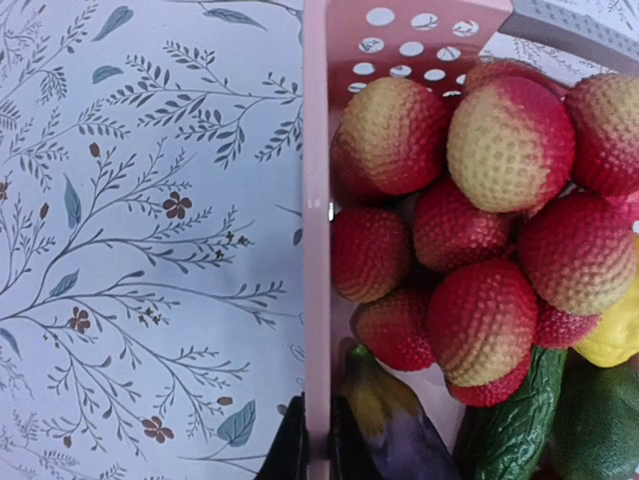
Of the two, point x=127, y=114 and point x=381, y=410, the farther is point x=127, y=114.
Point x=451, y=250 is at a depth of 0.097 m.
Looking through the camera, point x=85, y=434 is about 0.157 m away.
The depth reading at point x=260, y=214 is 0.161 m.
